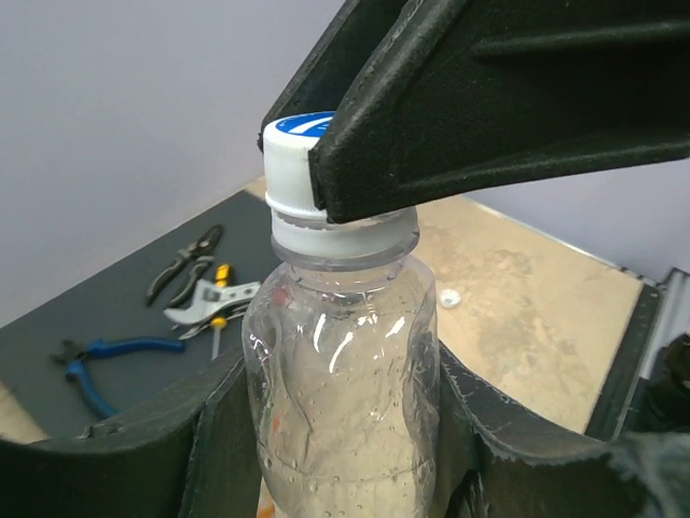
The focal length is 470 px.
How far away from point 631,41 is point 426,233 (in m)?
0.754

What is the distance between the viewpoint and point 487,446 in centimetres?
6.3

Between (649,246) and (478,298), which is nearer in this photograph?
(478,298)

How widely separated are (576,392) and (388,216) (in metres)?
0.629

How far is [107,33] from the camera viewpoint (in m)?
0.580

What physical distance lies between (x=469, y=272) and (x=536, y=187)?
0.769ft

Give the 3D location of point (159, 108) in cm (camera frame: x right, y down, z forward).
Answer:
(-26.4, -21.4, 67.6)

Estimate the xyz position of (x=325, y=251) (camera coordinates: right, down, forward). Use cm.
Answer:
(-0.4, -0.1, 9.1)

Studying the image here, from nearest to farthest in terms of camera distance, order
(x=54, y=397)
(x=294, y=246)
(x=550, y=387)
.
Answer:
(x=294, y=246) → (x=54, y=397) → (x=550, y=387)

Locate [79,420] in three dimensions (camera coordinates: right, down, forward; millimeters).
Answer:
(-288, 175, 517)

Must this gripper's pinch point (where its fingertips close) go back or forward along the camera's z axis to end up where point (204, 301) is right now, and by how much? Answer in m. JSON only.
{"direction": "forward", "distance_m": 0.454}

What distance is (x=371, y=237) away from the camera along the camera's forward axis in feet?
0.295

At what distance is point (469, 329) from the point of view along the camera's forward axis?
67.8 cm

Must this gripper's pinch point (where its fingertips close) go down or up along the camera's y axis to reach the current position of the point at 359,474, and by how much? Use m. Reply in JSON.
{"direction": "down", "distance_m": 0.022}

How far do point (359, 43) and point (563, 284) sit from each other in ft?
2.448

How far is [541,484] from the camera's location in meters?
0.044

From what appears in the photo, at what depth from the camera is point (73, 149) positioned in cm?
61.4

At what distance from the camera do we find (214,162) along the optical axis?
2.598 feet

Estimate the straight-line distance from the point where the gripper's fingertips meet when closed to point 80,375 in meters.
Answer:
0.503

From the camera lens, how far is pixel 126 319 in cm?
61.6

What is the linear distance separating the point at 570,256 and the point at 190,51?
69.8 cm

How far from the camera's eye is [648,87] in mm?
89

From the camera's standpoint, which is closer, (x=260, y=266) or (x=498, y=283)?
(x=260, y=266)

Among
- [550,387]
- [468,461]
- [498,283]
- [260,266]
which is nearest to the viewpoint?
[468,461]

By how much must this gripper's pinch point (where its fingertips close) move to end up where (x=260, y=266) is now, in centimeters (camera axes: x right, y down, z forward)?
(-12.5, -1.5, 54.8)

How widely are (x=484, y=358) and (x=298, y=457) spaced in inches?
23.12

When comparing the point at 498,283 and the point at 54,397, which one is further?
the point at 498,283
